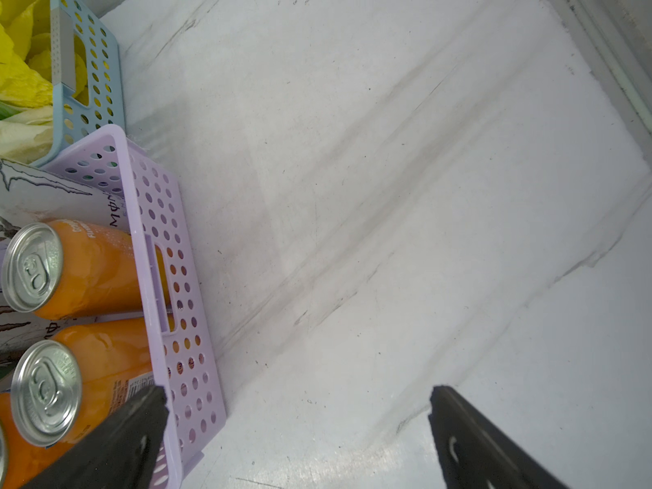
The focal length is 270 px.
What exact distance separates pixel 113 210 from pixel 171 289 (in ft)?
0.32

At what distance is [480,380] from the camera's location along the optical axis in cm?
21.3

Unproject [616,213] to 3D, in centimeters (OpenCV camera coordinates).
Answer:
(20.3, -2.0, 21.5)

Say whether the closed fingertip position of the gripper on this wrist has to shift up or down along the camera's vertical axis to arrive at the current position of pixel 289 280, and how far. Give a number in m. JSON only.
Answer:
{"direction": "up", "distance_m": 0.020}

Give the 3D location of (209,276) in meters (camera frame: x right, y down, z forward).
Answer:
(-0.115, 0.030, 0.258)

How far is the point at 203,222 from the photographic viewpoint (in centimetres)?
26.7

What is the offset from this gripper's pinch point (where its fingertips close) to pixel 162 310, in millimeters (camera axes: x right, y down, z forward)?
(-106, -8, 87)

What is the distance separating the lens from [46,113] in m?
0.25

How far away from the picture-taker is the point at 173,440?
0.525 feet

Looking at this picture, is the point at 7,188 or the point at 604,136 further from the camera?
the point at 604,136

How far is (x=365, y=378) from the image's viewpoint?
225 mm

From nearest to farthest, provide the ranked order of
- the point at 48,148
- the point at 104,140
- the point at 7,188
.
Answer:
1. the point at 7,188
2. the point at 104,140
3. the point at 48,148

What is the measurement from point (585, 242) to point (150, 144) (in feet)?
1.33

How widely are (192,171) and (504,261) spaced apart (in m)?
0.29

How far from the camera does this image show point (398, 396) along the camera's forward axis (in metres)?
0.22

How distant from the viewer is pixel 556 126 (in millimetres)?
229

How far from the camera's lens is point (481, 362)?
0.703 feet

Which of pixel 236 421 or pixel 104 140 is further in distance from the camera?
pixel 236 421

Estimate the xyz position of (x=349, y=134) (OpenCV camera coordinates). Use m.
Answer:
(0.020, -0.094, 0.255)

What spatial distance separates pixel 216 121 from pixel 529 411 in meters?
0.35

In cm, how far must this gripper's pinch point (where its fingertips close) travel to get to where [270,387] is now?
16.0

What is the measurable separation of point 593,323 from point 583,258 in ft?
0.14

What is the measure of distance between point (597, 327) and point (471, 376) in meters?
0.09

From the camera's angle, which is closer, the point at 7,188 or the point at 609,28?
the point at 7,188

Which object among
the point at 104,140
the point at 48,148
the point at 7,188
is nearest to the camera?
the point at 7,188

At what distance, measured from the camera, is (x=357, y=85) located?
0.852 feet

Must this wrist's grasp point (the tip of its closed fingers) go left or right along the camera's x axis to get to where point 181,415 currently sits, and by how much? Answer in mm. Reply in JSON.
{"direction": "left", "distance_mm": 90}
